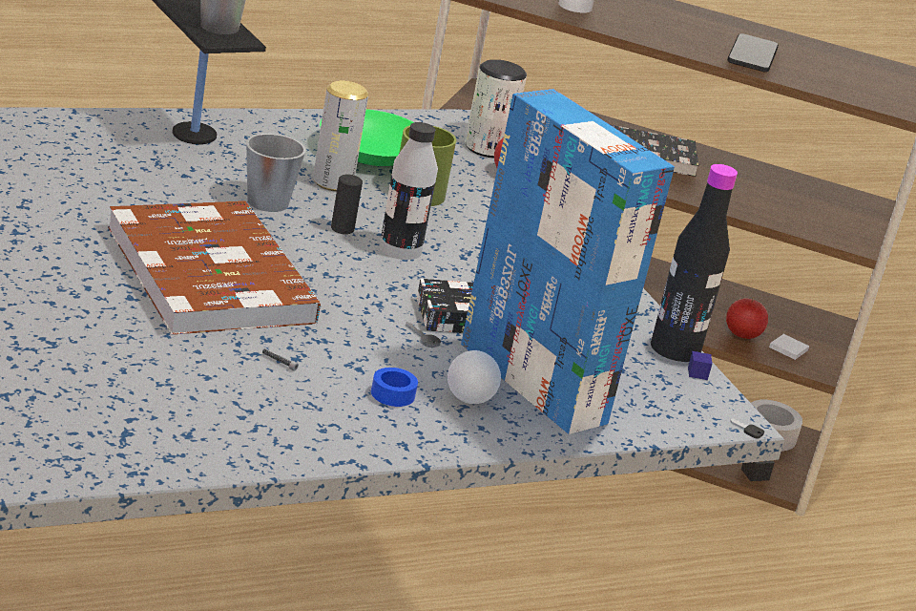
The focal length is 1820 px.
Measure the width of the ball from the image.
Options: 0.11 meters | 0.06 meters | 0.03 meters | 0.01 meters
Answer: 0.06 meters
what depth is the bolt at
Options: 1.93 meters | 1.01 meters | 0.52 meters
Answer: 1.93 meters
